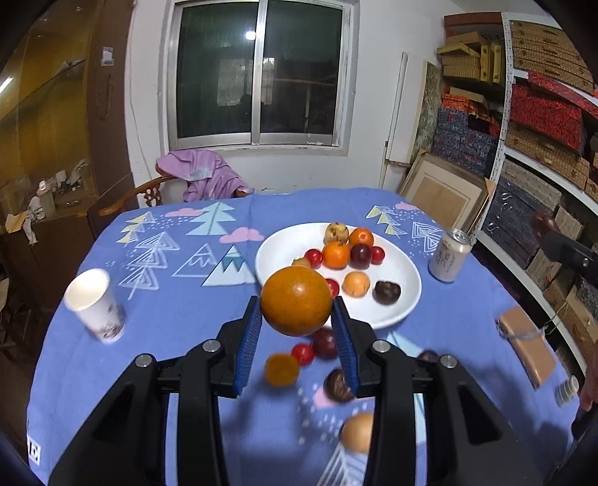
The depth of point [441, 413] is 4.3 cm.
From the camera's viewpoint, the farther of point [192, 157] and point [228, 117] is point [228, 117].
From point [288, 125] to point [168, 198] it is 87.9 cm.
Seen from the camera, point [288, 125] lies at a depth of 133.4 cm.
